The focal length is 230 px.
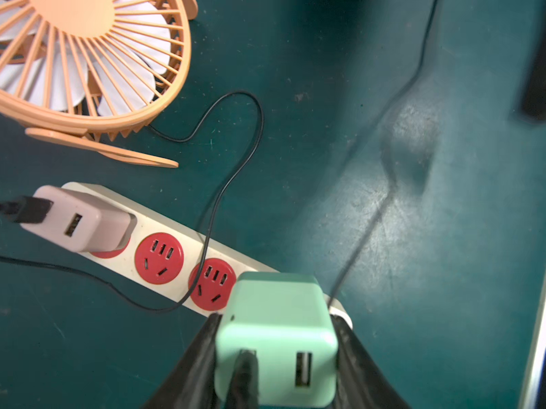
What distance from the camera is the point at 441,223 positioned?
0.207 m

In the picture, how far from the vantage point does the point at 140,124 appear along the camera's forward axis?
151 mm

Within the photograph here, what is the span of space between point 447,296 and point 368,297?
72 millimetres

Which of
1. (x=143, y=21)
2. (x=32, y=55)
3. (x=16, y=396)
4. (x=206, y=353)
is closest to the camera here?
(x=206, y=353)

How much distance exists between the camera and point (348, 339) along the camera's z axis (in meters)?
0.077

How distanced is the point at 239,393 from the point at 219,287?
118 mm

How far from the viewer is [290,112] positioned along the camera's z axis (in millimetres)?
209

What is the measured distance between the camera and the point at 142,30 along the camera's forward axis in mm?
142

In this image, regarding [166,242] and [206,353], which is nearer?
[206,353]

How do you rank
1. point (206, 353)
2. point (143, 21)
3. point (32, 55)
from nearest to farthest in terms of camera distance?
point (206, 353) → point (32, 55) → point (143, 21)

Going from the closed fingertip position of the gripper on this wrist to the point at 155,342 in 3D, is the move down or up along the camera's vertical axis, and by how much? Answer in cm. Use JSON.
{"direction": "down", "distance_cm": 6.3}

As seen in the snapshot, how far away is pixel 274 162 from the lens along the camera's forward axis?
0.208 meters

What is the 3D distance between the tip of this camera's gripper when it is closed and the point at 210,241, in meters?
0.111

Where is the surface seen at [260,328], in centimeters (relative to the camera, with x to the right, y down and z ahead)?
(-0.4, 3.7, 7.4)

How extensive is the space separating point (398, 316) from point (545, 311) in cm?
13.4

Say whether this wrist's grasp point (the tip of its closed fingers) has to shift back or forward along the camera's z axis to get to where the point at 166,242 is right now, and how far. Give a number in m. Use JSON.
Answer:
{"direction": "forward", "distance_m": 0.079}

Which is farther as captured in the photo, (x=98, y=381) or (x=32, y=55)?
(x=98, y=381)

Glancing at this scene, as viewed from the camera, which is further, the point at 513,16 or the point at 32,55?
the point at 513,16

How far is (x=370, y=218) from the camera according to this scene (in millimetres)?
206

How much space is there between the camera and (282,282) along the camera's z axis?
0.326 ft

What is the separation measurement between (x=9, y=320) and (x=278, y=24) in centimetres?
34.2

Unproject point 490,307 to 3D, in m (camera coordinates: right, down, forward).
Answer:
(0.195, 0.086, 0.204)

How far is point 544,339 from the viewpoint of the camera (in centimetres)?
20.3

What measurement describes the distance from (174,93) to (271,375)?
0.515 ft

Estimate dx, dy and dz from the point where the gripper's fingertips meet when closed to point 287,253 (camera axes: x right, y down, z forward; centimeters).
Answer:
(1.1, -0.8, 10.8)

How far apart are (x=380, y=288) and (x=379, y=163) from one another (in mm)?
105

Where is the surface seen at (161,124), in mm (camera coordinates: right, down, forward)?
(-101, -68, 209)
